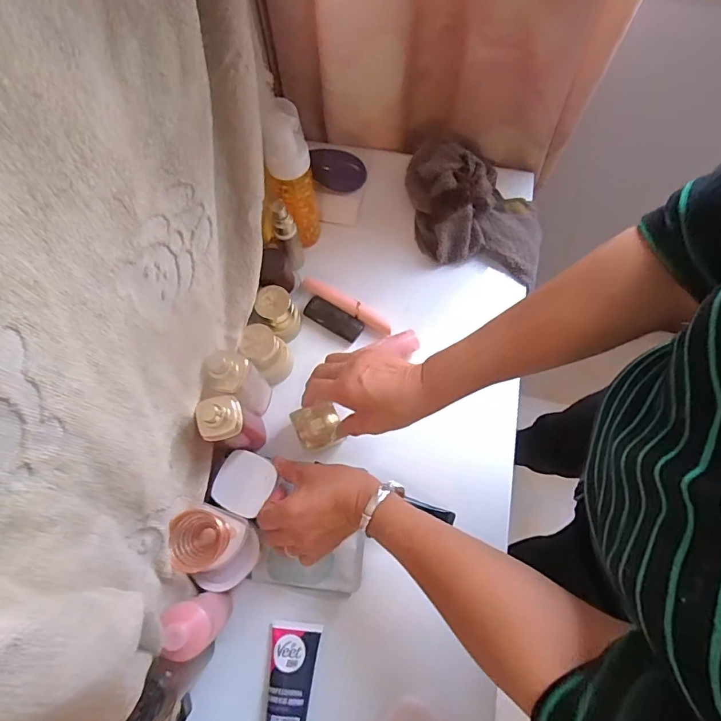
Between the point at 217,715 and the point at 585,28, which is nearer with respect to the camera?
the point at 585,28

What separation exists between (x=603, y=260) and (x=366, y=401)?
8.44 inches

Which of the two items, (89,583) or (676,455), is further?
(89,583)

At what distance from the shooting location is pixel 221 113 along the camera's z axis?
0.349 metres

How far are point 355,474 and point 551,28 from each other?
0.486 m

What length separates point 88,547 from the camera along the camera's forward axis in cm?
27.4

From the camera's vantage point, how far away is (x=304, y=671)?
1.410ft

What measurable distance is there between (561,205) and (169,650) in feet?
2.492

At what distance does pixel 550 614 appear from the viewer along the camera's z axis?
281 millimetres

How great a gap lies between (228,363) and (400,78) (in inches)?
15.83

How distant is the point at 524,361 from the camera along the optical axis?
14.42 inches

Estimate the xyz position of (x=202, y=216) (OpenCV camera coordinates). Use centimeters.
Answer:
(-11.5, -10.5, 32.7)

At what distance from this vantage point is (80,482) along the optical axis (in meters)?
0.258

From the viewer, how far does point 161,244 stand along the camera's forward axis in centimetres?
29.9

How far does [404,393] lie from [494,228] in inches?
11.29

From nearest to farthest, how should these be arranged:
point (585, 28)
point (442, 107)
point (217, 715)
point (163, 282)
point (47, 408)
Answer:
point (47, 408), point (163, 282), point (585, 28), point (217, 715), point (442, 107)

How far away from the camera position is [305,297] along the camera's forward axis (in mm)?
566

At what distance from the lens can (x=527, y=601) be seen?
0.293m

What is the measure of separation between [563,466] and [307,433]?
495 millimetres

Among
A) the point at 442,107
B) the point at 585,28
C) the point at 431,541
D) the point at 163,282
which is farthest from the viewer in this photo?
the point at 442,107

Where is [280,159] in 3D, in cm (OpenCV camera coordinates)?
(-8.0, -20.1, 45.0)

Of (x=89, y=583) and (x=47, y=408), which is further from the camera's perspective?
(x=89, y=583)

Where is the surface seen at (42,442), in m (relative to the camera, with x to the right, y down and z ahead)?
(-0.157, 0.040, 0.222)
